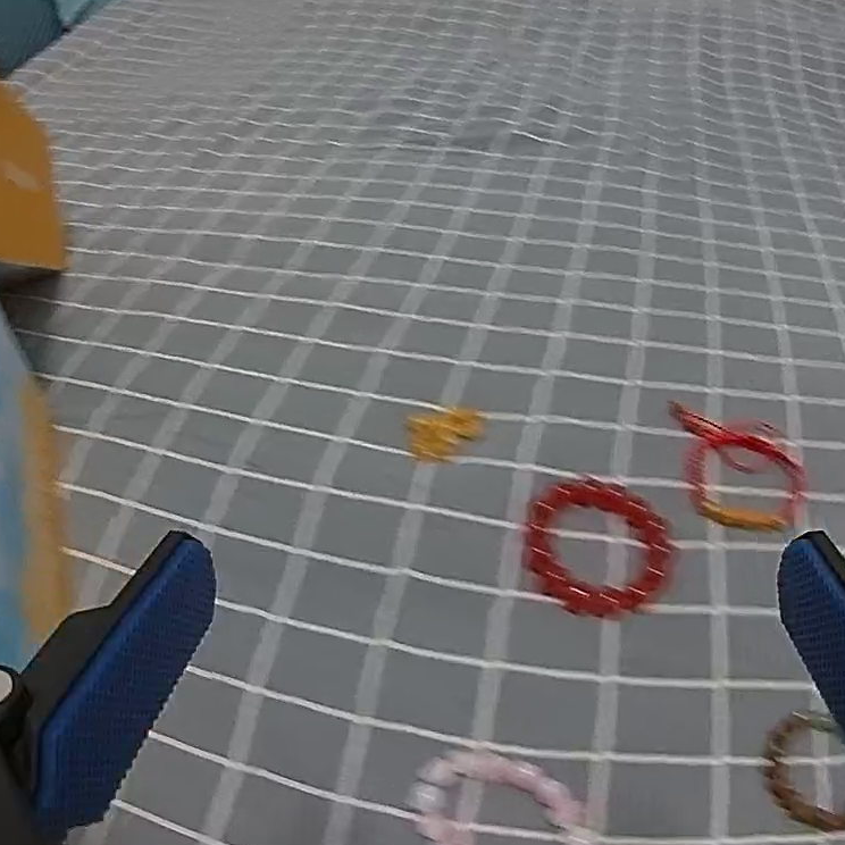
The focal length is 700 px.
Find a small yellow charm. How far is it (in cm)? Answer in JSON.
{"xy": [437, 435], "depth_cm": 36.9}
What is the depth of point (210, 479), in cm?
33.9
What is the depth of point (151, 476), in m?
0.34
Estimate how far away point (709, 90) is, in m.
0.79
